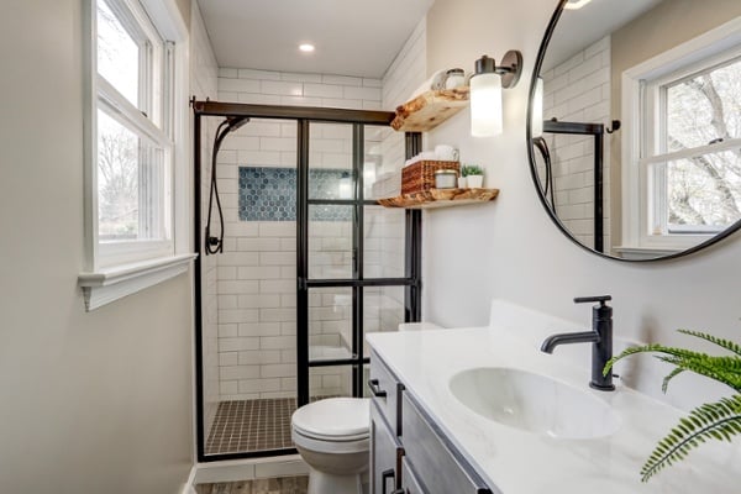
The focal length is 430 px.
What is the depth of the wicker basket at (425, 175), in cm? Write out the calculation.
Endpoints: (400, 179), (459, 169)
True size ≈ 26.5 cm
Size in the image = √((459 − 400)² + (179 − 169)²) = 60 px
Depth = focal length × true size ÷ size in the image = 430 × 26.5 ÷ 60 = 189.9 cm
